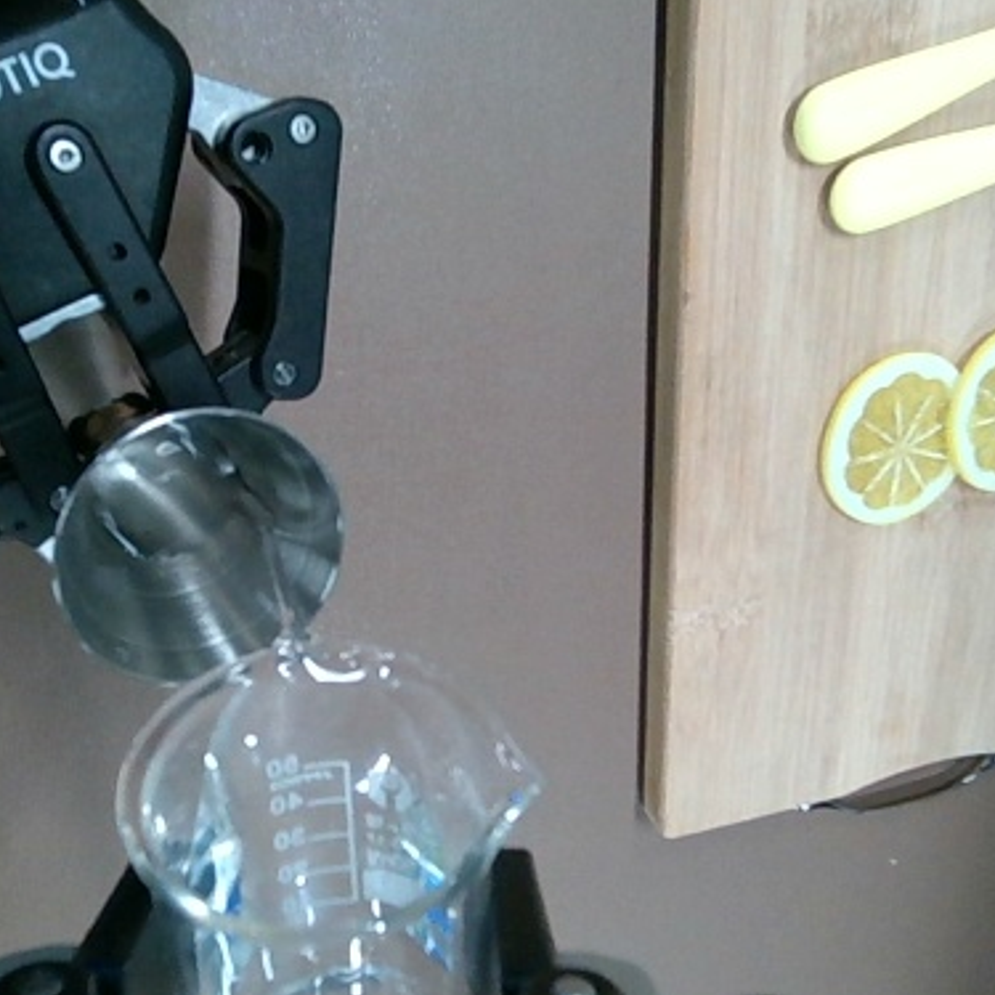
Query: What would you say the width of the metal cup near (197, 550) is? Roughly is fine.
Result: Best guess: 4cm.
